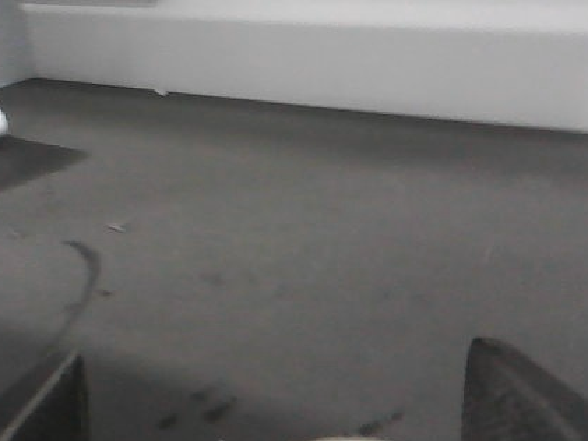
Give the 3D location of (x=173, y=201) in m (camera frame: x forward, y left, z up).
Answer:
(0.617, 0.108, 0.017)

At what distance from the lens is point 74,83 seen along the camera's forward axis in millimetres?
1042

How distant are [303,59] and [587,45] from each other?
0.320 meters

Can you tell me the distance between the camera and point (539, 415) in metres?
0.092

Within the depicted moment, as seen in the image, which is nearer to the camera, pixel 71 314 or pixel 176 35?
pixel 71 314

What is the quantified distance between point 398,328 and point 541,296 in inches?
4.03

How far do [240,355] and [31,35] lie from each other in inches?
32.53

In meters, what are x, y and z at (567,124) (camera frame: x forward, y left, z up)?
(0.752, -0.292, 0.102)

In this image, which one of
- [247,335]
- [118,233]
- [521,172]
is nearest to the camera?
[247,335]

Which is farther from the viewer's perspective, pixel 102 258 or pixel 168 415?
pixel 102 258

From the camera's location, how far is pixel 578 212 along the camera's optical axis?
568mm

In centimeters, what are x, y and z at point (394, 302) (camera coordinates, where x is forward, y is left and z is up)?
(45.5, -6.6, -5.4)

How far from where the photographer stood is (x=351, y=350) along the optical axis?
0.408 meters

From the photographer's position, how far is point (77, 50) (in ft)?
3.346

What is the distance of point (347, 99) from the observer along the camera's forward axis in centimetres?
85.4

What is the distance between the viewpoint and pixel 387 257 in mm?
509

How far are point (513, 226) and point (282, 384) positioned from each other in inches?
10.20

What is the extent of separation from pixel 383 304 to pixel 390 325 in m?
0.024

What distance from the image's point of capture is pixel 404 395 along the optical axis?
0.371 metres

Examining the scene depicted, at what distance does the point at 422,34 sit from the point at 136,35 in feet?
1.343

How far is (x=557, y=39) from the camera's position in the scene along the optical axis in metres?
0.718

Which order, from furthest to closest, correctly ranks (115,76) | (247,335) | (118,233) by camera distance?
(115,76)
(118,233)
(247,335)

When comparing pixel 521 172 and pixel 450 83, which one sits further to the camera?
pixel 450 83
